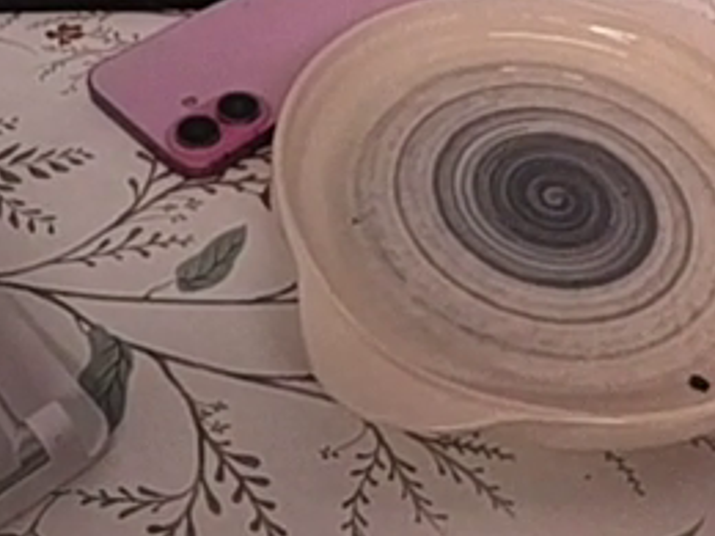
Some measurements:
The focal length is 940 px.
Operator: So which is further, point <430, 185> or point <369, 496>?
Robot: Point <430, 185>
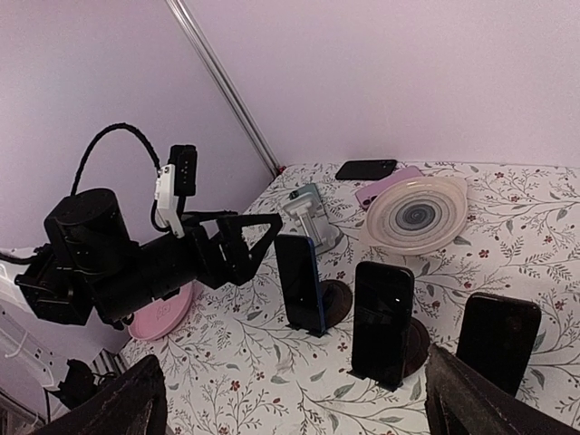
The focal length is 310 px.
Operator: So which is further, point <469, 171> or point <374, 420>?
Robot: Point <469, 171>
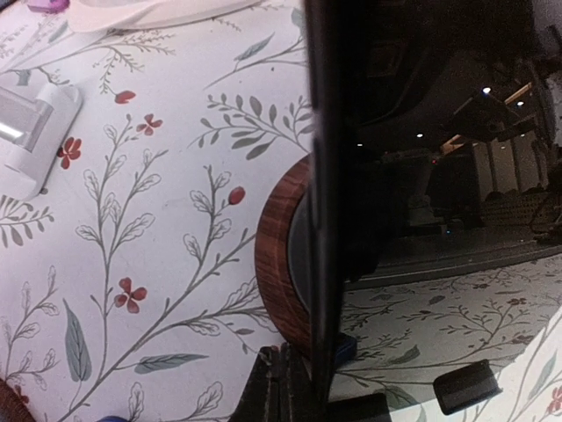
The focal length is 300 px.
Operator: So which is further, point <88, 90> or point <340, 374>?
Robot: Point <88, 90>
